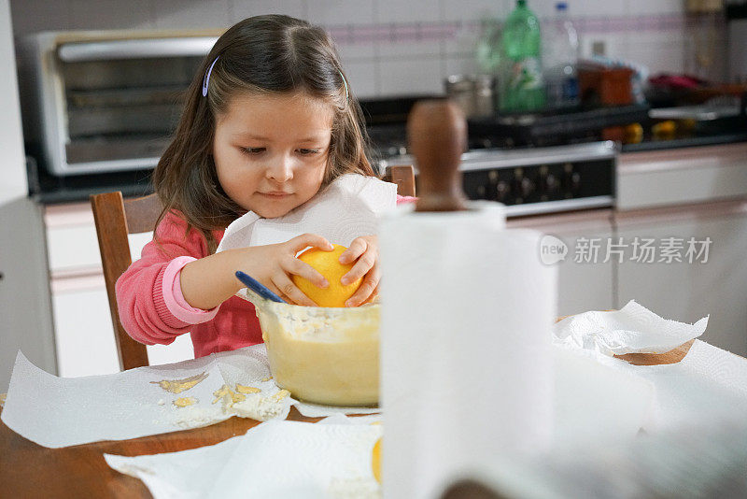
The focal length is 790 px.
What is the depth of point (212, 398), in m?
0.742
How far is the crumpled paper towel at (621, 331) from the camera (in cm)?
87.6
